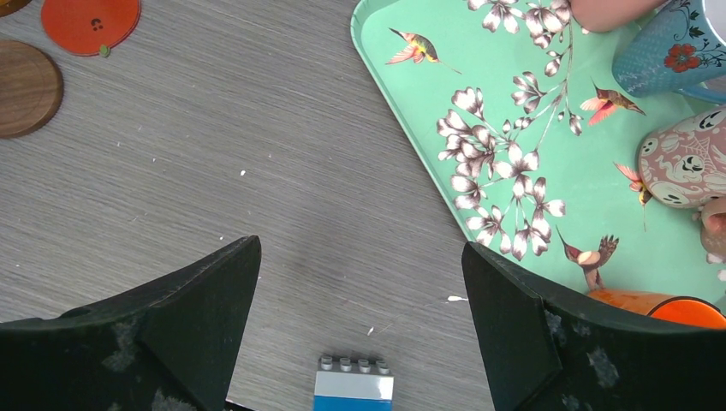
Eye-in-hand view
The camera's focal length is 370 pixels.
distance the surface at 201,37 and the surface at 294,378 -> 33.0 centimetres
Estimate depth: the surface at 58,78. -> 33.0 centimetres
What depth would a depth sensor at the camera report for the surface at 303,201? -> 34.4 centimetres
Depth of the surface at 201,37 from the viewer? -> 35.4 centimetres
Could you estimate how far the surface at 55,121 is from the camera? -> 33.0 centimetres
